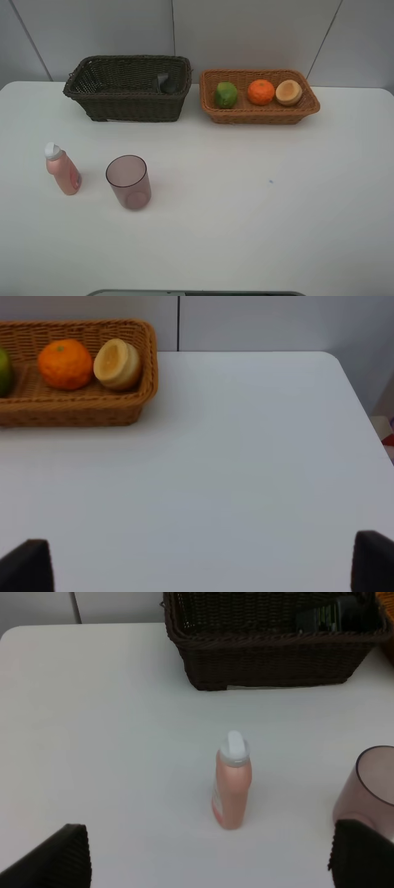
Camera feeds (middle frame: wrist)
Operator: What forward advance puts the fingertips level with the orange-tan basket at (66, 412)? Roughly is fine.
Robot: 0.39 meters.
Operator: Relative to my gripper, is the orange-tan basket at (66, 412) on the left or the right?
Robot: Left.
